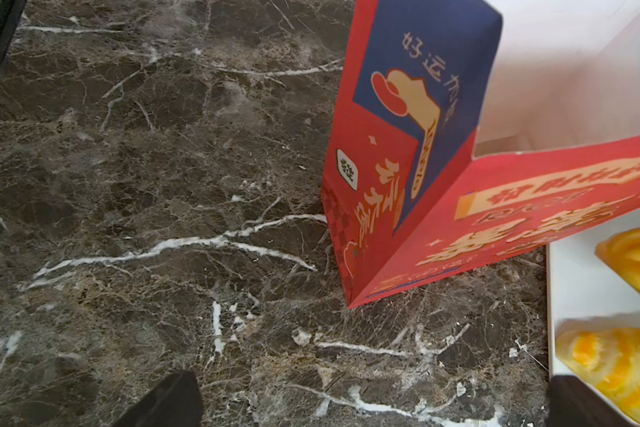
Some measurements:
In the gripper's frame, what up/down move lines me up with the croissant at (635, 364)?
0.195 metres down.
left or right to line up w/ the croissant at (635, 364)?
Right.
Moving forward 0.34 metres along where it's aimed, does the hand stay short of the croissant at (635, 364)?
No.
